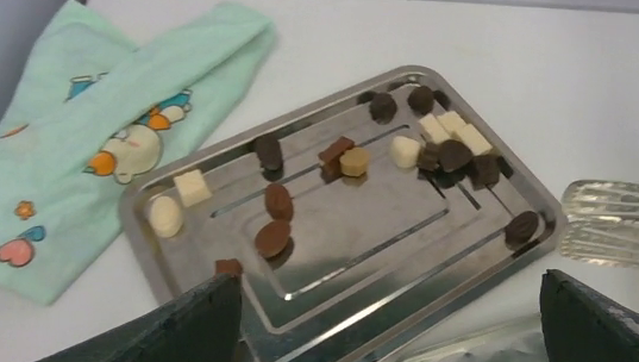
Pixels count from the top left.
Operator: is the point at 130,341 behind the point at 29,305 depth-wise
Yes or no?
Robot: no
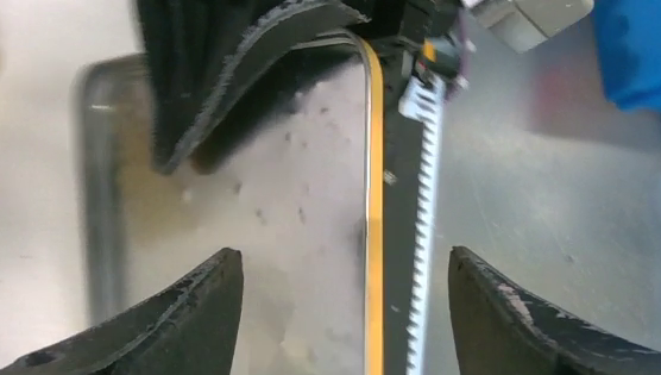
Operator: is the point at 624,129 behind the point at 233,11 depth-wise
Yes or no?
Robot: yes
